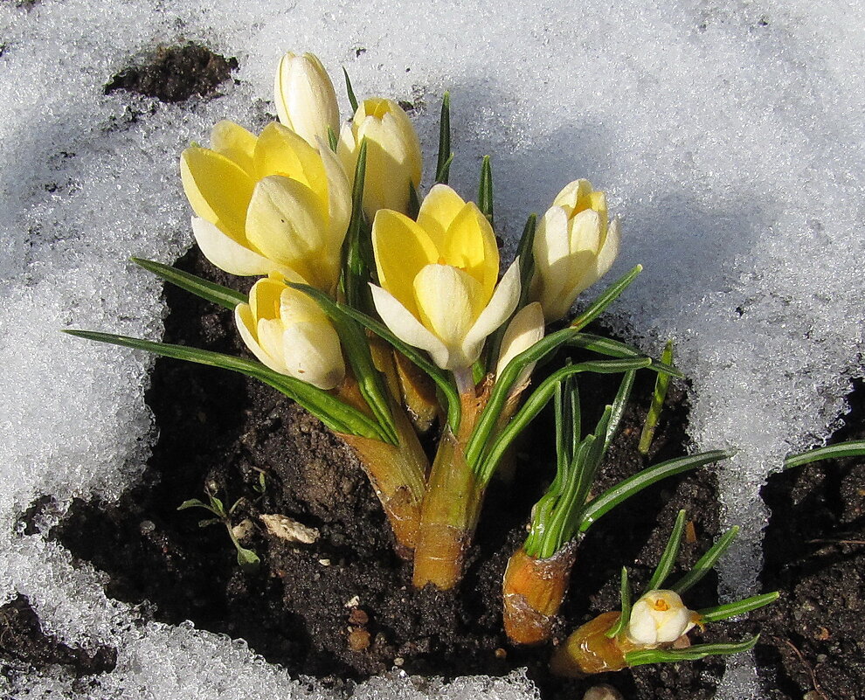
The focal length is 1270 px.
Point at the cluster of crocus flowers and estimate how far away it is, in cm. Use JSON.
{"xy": [419, 333], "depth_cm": 21.9}
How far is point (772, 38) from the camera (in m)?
0.349
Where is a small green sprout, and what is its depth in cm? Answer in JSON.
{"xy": [225, 520], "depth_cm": 27.8}
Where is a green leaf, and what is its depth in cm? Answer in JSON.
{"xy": [259, 372], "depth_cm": 23.4}
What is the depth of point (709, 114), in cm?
32.8
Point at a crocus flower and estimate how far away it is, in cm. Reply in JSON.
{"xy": [441, 279], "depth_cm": 21.2}
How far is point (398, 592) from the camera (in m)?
0.265
